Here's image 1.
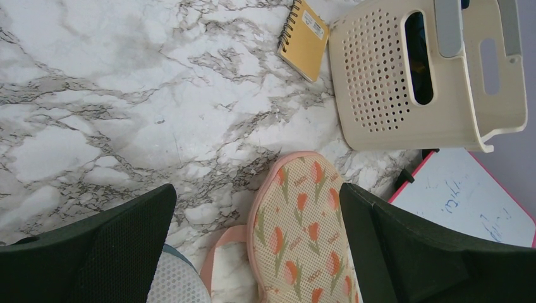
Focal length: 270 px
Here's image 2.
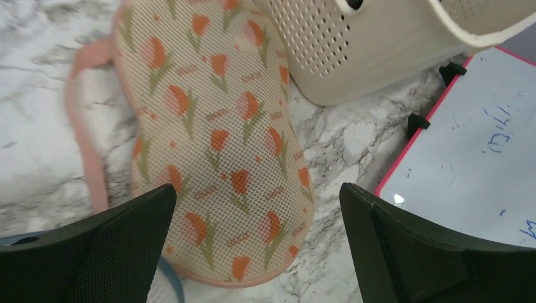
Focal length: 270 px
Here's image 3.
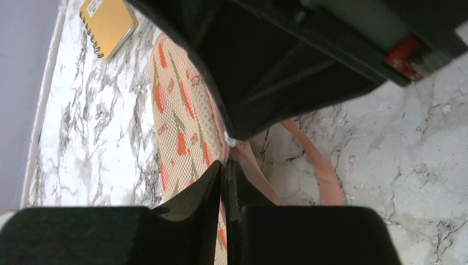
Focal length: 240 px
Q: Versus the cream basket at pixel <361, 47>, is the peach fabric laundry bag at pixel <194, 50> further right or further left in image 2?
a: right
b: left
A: b
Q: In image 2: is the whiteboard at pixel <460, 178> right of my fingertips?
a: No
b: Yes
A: b
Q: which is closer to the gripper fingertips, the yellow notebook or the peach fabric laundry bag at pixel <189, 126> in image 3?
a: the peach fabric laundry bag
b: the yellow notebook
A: a
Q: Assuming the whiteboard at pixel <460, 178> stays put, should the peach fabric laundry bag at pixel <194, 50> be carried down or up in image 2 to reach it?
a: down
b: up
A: a
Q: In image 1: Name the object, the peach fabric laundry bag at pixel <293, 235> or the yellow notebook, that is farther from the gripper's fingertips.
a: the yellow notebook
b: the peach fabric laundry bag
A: a
